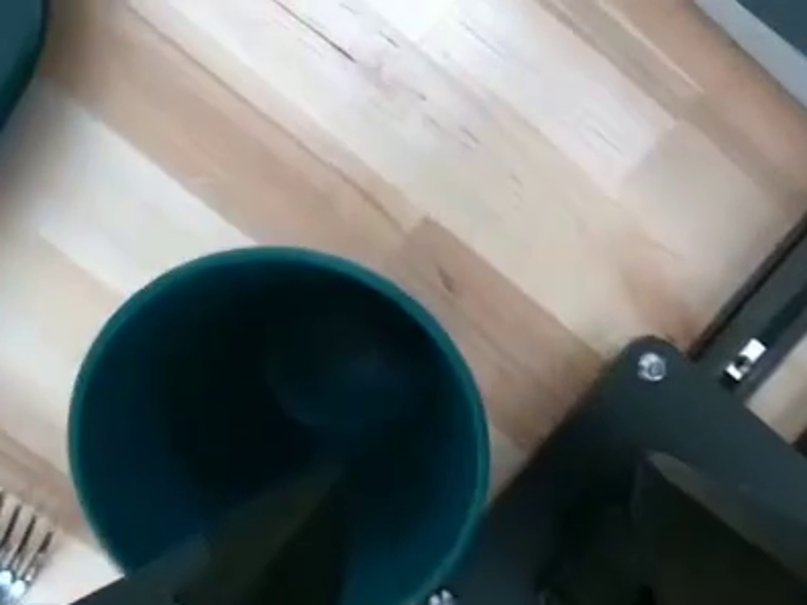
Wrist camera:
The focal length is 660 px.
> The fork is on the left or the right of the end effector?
left
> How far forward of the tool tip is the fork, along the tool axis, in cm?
11.5 cm
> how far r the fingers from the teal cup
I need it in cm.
13.7 cm
